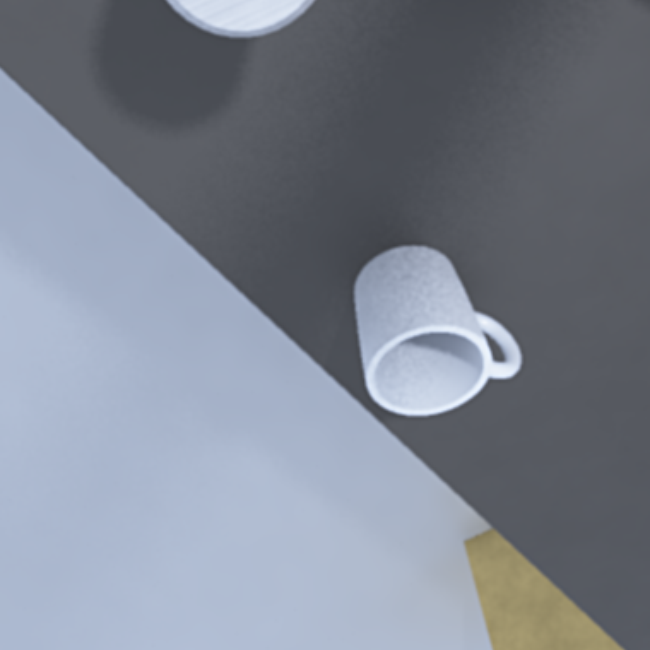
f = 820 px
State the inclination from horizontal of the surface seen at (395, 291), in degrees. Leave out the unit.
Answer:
87
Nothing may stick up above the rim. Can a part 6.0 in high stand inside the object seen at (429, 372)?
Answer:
no
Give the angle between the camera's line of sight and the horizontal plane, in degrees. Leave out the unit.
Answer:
48
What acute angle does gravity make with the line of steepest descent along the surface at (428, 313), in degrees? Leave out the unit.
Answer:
1
